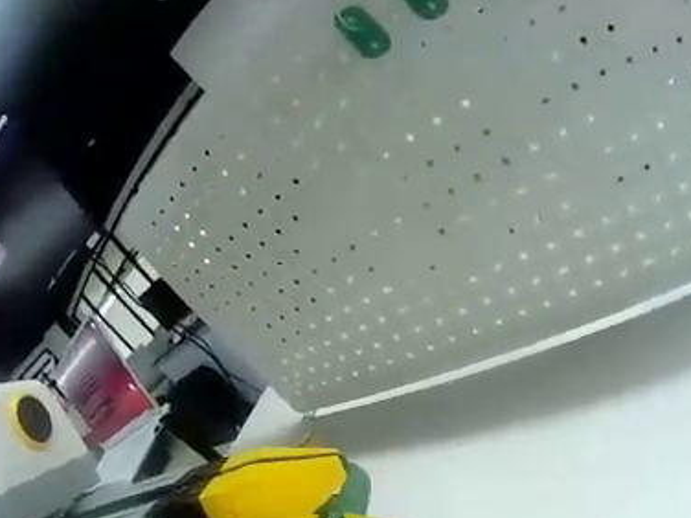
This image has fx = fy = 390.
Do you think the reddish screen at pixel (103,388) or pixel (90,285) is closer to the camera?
reddish screen at pixel (103,388)
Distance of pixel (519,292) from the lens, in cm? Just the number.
32
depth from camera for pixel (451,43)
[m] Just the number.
0.24
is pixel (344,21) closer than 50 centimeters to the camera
yes
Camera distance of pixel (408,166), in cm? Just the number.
29
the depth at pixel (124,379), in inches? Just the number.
25
